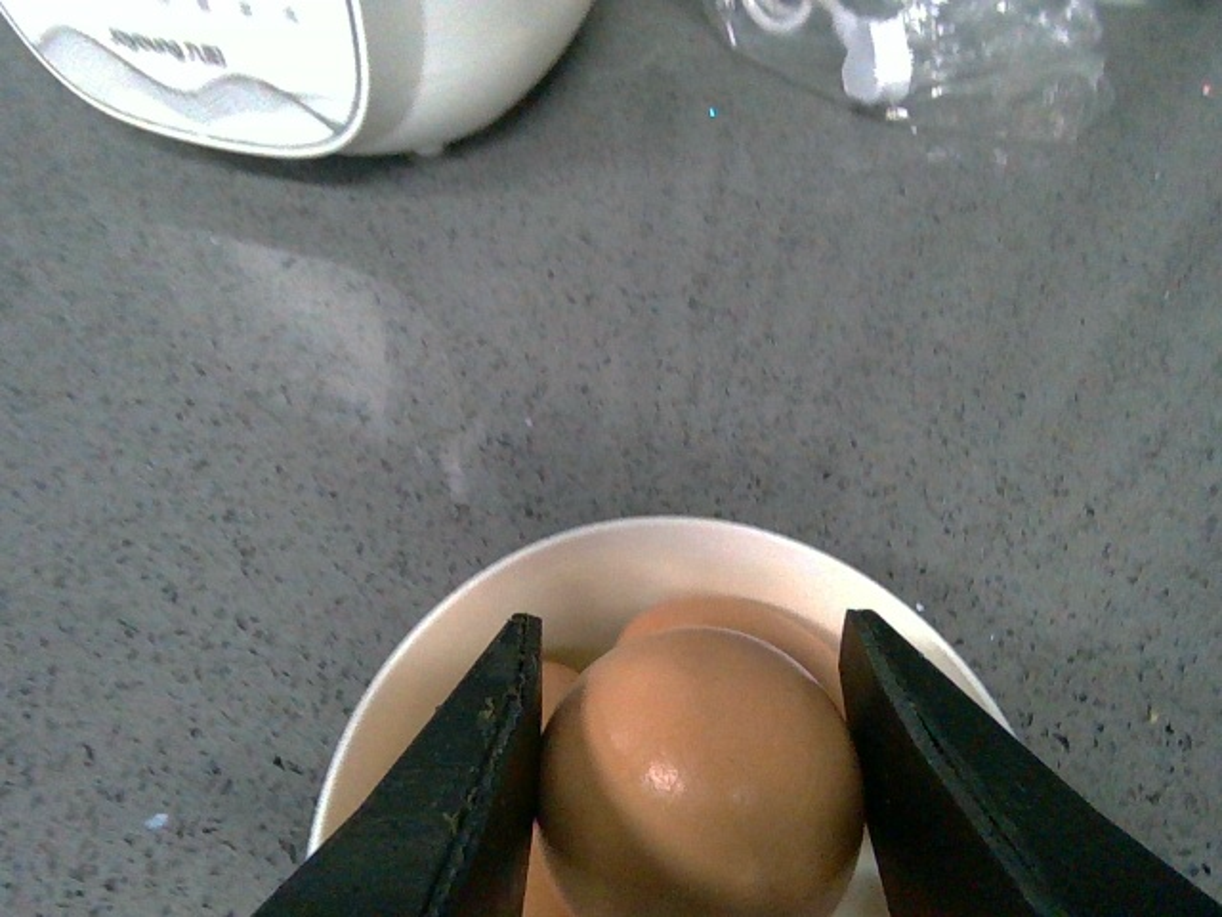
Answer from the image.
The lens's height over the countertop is 17.9 centimeters.
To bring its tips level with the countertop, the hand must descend 8.4 centimeters.
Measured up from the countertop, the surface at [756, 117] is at 0.0 centimeters.
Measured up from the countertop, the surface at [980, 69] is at 2.1 centimeters.
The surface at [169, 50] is 5.7 centimeters above the countertop.
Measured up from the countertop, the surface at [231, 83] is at 4.8 centimeters.
